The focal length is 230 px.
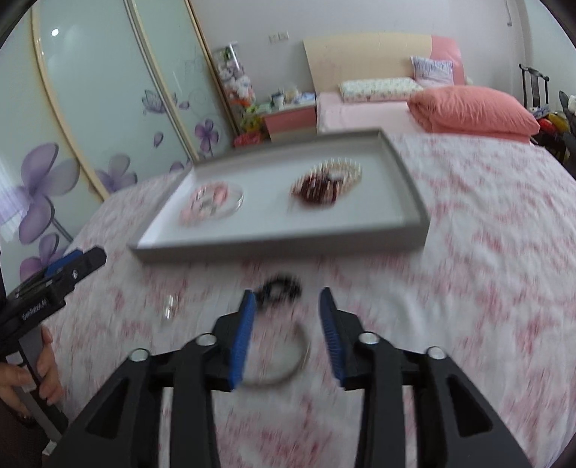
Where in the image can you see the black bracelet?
[281, 286]

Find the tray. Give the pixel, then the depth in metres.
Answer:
[281,246], 0.191 metres

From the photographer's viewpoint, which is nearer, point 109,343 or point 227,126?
point 109,343

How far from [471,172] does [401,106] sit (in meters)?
1.388

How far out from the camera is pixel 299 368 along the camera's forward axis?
0.448 ft

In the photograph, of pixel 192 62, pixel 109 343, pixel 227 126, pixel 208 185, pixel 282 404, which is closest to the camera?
pixel 282 404

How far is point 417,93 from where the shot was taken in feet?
3.265

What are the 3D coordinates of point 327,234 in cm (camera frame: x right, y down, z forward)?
(3.0, 0.1, 17.4)

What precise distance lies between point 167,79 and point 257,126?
95.5 centimetres

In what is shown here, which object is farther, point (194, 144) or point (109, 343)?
point (194, 144)

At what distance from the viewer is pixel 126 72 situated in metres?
0.854

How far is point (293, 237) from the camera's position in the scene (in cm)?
18.1

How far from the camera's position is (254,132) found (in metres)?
1.990

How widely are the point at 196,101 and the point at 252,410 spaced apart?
201.4 cm

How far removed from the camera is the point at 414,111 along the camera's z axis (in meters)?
1.096

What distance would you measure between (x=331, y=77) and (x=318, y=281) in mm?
2085

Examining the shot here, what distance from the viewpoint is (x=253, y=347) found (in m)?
0.155

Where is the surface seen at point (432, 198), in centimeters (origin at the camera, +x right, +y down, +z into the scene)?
(15.9, -4.0, 21.7)

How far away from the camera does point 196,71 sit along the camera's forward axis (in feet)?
4.988

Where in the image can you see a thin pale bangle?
[304,357]
